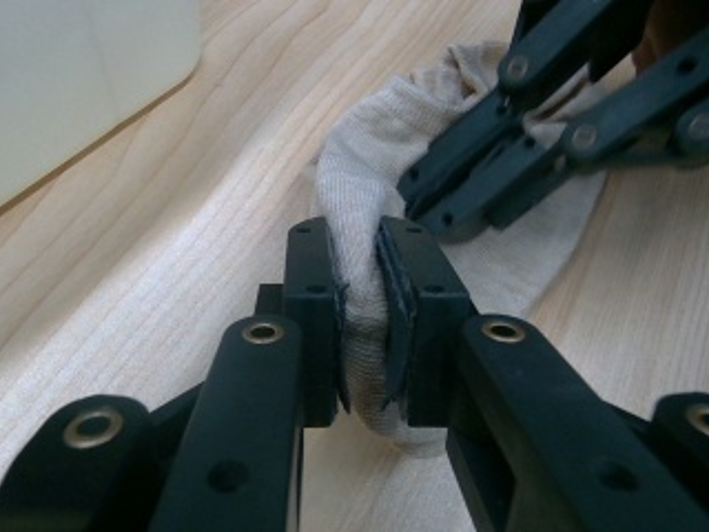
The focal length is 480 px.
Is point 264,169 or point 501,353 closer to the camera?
point 501,353

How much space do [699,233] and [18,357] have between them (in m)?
0.225

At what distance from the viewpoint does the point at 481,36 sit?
0.752ft

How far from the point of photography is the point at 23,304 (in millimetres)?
129

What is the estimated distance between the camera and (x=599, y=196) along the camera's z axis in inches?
7.24

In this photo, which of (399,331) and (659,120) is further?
(659,120)

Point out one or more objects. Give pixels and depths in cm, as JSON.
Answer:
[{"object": "pale sock", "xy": [373, 211], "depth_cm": 11.3}]

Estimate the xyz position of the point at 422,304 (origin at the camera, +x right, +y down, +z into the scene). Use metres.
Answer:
(0.010, 0.006, 0.077)

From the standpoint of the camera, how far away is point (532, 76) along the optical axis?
0.378 feet

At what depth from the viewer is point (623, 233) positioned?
177 mm

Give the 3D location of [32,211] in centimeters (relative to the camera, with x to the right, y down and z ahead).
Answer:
(-10.2, -1.7, 14.5)

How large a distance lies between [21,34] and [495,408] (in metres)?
0.137

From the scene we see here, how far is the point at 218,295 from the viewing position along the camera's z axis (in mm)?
140

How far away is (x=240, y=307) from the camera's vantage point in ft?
0.457

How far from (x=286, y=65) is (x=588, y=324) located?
0.150m

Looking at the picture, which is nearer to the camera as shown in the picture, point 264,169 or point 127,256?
point 127,256

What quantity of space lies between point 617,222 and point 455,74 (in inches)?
3.10

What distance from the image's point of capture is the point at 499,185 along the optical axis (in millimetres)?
113
